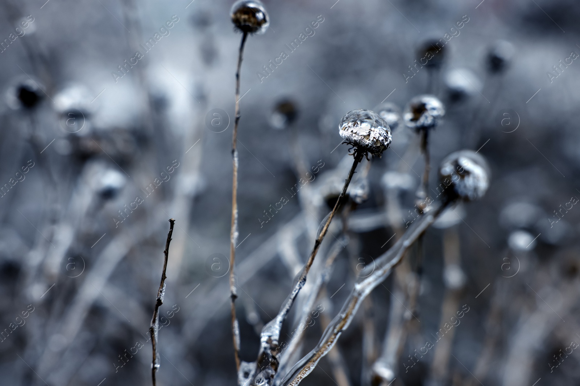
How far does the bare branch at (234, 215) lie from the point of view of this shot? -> Approximately 4.2 in
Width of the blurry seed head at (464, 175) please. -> Approximately 0.6 in
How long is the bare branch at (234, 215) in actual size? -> Approximately 3.5 in
